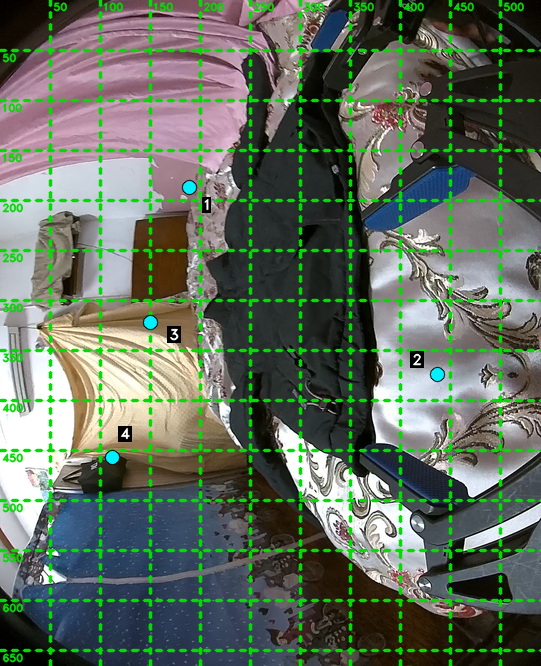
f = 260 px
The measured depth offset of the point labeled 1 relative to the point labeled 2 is 5 feet.
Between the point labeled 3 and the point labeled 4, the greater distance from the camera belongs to the point labeled 3.
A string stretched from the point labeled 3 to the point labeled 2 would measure 6 feet.
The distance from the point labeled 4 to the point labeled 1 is 6 feet.
